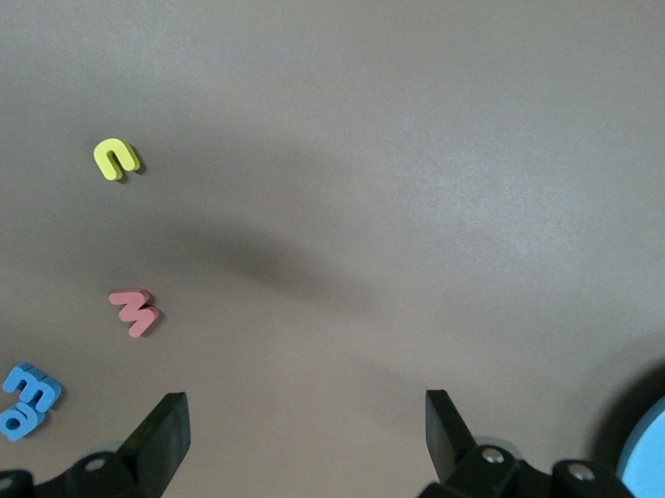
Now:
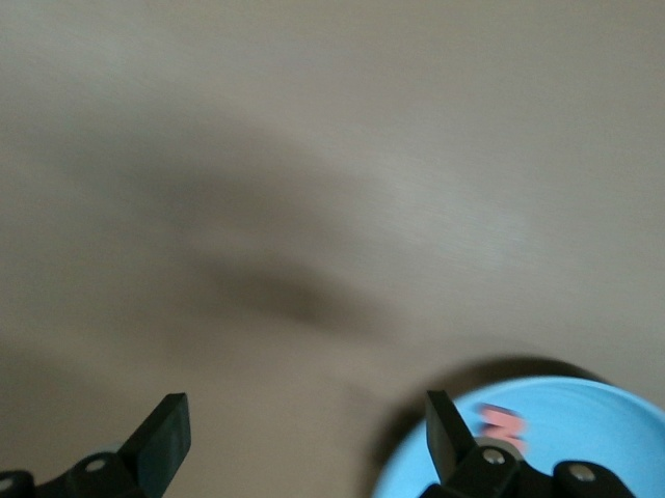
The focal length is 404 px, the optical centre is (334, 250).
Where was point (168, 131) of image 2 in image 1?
[464, 159]
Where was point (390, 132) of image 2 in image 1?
[649, 159]
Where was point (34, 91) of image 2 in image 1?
[355, 126]
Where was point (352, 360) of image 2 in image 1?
[595, 346]
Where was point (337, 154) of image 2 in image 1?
[602, 177]
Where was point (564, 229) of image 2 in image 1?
out of view
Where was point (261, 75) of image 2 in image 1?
[546, 112]
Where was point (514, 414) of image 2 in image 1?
out of view
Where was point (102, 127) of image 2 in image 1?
[409, 155]
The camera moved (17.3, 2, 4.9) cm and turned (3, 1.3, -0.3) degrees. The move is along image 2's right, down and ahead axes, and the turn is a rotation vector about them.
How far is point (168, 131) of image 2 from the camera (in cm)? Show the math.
In image 1: (464, 159)
Lens distortion: small
Corrected for the turn = (464, 159) rotated by (-3, -1.3, 0.3) degrees = (453, 182)
Parallax in x = 453 - 168 = 285 px
Pixels from centre = 453 - 334 = 119 px
Depth = (focal length * move right - pixels from centre * move ahead) / parallax = (404 * 17.3 - 119 * 4.9) / 285 = (6989.2 - 583.1) / 285 = 6406.1 / 285 = 22.5 cm
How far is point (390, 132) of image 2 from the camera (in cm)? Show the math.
In image 1: (649, 159)
Lens distortion: small
Corrected for the turn = (649, 159) rotated by (-3, -1.3, 0.3) degrees = (632, 184)
Parallax in x = 632 - 390 = 242 px
Pixels from centre = 632 - 334 = 298 px
Depth = (focal length * move right - pixels from centre * move ahead) / parallax = (404 * 17.3 - 298 * 4.9) / 242 = (6989.2 - 1460.2) / 242 = 5529 / 242 = 22.8 cm
